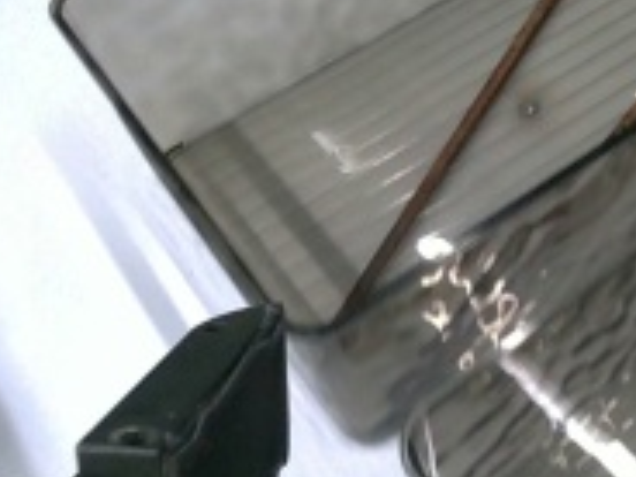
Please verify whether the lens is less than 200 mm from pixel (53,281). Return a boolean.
False

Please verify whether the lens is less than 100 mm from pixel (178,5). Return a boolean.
False

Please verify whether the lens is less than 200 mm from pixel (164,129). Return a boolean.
False

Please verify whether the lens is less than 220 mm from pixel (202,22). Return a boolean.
False

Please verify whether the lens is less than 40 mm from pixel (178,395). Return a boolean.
False

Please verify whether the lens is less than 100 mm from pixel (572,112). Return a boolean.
False

